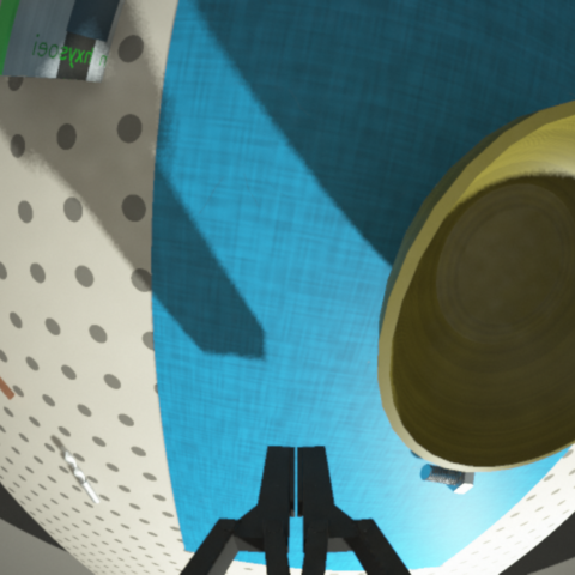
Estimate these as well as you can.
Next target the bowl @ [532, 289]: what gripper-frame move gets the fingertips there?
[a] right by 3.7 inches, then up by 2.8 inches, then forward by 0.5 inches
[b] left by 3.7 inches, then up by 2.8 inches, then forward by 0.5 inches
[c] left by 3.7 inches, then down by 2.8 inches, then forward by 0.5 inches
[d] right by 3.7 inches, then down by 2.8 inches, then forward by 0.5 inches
a
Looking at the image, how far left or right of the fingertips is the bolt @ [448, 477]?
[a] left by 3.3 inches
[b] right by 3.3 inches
b
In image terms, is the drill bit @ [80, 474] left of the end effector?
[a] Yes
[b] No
a
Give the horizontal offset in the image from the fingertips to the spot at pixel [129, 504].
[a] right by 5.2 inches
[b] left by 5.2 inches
b
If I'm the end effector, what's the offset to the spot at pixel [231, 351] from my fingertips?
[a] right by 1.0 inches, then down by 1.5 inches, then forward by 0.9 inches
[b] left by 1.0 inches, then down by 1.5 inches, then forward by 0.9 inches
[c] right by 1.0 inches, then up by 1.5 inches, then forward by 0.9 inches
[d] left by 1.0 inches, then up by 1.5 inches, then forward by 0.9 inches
d
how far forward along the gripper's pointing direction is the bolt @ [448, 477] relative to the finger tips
0.3 inches
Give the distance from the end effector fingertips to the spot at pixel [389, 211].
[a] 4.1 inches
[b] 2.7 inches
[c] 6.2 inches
a
